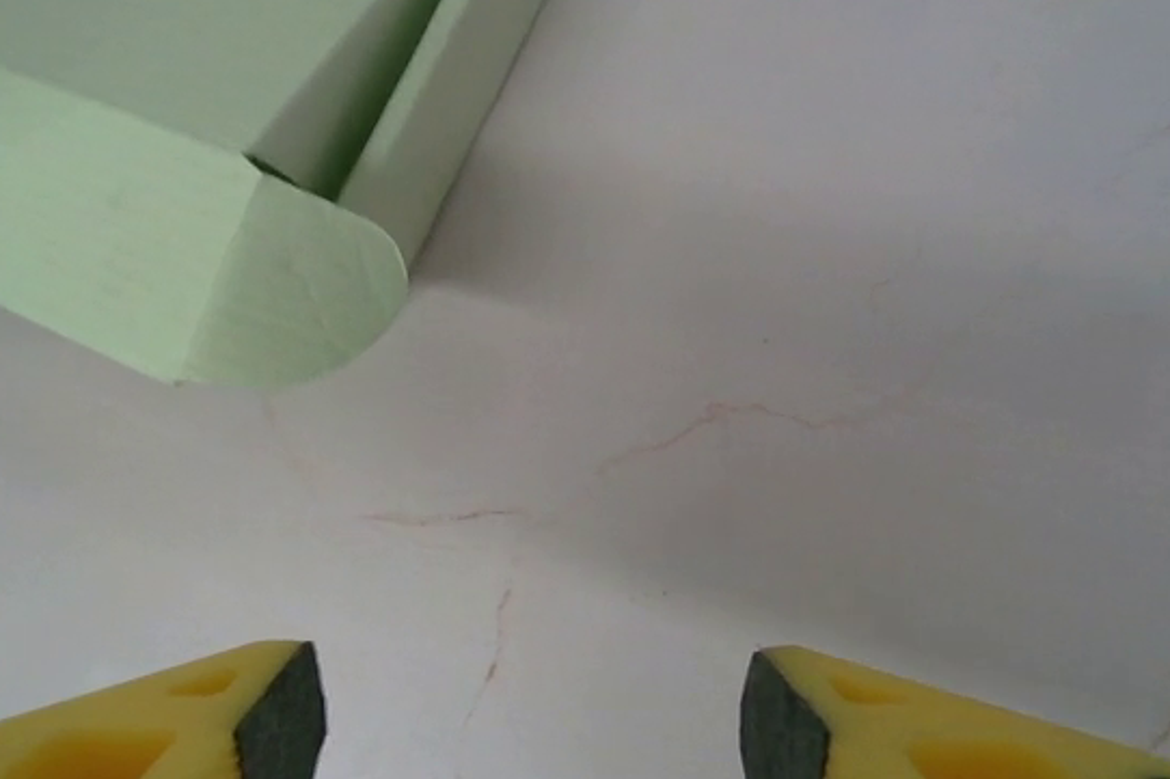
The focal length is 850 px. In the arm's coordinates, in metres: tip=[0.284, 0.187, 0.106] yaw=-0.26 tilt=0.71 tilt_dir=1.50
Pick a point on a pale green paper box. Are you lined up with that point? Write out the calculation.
Pale green paper box: at (76, 48)
Going straight down, the gripper lands at: (597, 632)
Gap right in the image ≈ -0.083 m
Gap up in the image ≈ 0.099 m
Image right, in the arm's axes = (cos(yaw), sin(yaw)) = (cos(-0.26), sin(-0.26)) = (0.966, -0.257)
Image up, in the arm's axes = (-sin(yaw), cos(yaw)) = (0.257, 0.966)
Move = gap right · image right + gap up · image up = -0.083 · (0.966, -0.257) + 0.099 · (0.257, 0.966) = (-0.055, 0.117) m
Goal = tip + move = (0.284, 0.187) + (-0.055, 0.117) = (0.229, 0.304) m
Distance to move = √((-0.055)² + 0.117²) = 0.129 m
Lined up (within 0.02 m)? 0.129 ≥ 0.02, so no
